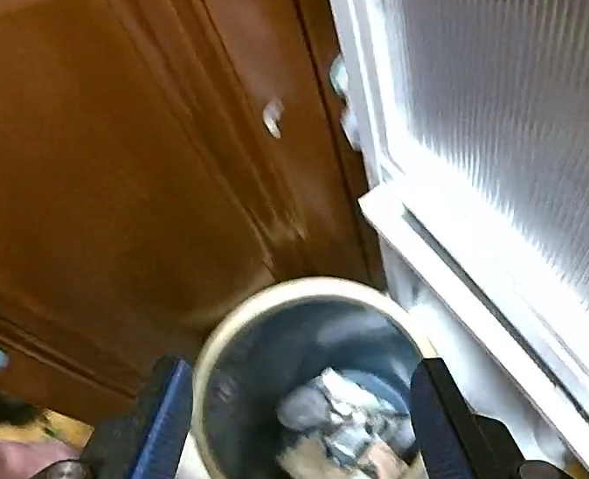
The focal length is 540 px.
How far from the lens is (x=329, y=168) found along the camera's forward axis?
44.3cm

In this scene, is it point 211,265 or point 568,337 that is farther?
point 211,265

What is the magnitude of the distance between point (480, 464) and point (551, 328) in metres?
0.218

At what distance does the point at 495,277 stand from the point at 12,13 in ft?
0.974

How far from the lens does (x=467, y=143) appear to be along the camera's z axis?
0.266 metres

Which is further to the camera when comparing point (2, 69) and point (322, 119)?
point (322, 119)

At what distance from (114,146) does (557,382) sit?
0.308m

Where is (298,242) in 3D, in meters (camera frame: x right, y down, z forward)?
(0.004, 0.003, 0.511)

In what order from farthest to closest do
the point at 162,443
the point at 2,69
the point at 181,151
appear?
the point at 181,151 > the point at 2,69 > the point at 162,443

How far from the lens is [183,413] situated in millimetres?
108

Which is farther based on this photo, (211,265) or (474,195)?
(211,265)

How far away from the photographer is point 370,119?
317 mm

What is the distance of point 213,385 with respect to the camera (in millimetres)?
507

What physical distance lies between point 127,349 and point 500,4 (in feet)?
1.462

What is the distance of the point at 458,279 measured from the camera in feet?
1.095

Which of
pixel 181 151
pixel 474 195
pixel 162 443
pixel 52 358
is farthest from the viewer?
pixel 52 358

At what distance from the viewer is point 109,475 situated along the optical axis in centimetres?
7.7

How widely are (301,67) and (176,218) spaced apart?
5.75 inches

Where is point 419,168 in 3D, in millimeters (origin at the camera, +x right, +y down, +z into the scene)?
(78, -44, 323)

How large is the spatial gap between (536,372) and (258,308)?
0.967 feet

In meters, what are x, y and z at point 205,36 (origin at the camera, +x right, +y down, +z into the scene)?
(-0.051, -0.117, 0.290)

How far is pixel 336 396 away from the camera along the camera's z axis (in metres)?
0.561

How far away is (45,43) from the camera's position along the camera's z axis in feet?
0.779
